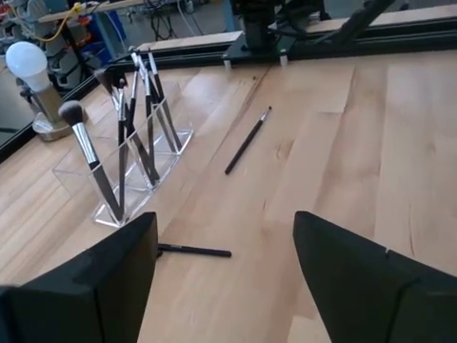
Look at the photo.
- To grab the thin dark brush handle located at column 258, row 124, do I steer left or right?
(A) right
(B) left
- A
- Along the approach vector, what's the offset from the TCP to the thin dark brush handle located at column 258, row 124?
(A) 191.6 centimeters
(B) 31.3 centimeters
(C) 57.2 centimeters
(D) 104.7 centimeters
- B
